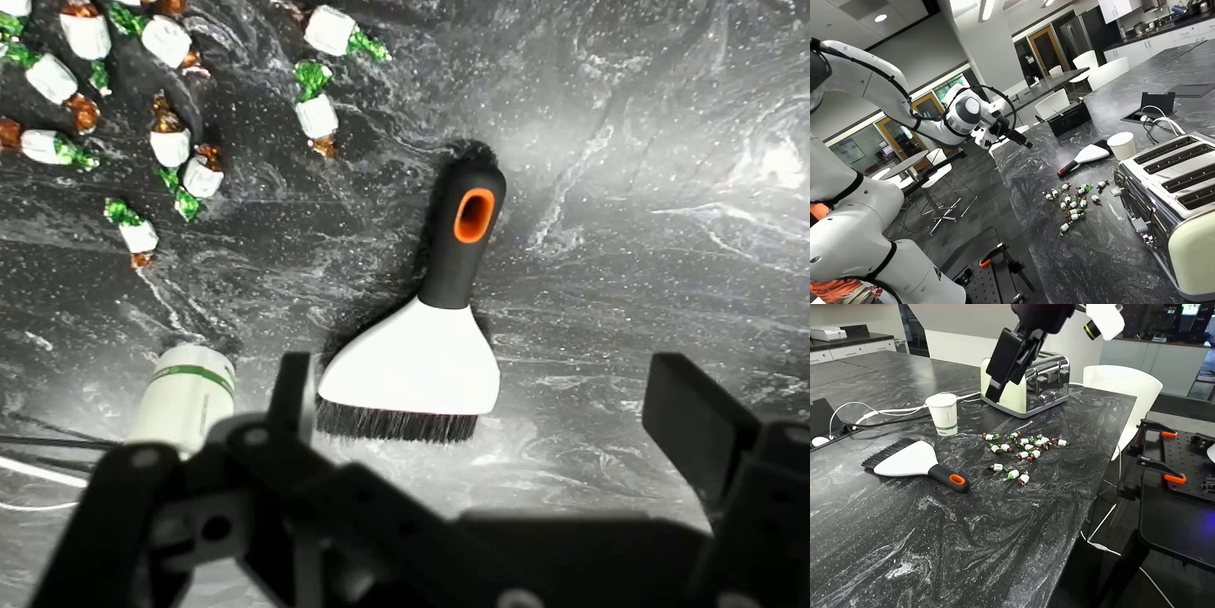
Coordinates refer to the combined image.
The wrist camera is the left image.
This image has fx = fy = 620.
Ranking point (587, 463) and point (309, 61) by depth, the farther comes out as point (587, 463).
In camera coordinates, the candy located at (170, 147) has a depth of 34 cm.
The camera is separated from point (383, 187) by 39 cm.
